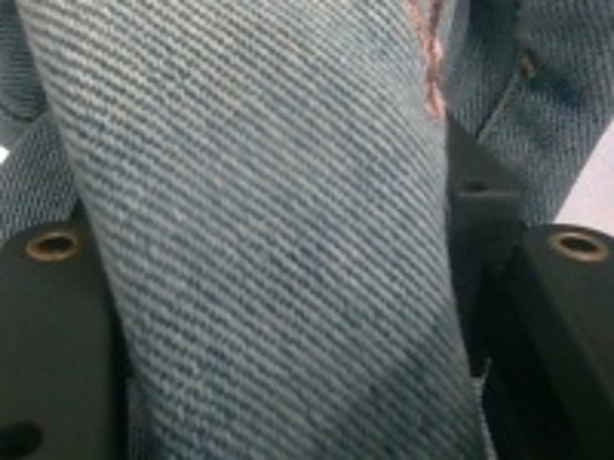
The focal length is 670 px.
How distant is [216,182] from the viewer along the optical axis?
67 millimetres

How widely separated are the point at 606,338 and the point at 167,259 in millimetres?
44

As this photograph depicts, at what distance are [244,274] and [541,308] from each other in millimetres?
32

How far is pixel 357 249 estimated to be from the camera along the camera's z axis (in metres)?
0.07

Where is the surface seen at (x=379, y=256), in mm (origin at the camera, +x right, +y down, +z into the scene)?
(7, 3, 70)

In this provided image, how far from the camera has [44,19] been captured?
0.213ft

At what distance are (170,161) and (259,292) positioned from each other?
0.053ft

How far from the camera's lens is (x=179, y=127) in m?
0.07

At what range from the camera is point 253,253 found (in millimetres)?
68

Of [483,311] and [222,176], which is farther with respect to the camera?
[483,311]

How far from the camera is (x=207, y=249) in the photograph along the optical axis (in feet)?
0.22

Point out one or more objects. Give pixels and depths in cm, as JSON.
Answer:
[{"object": "denim", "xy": [277, 148], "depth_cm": 6.9}]

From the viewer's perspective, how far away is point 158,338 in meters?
0.07

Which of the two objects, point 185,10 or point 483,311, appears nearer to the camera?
point 185,10

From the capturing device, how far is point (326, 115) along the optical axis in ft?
0.23

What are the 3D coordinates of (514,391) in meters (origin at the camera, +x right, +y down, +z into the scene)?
(0.024, 0.019, 0.082)
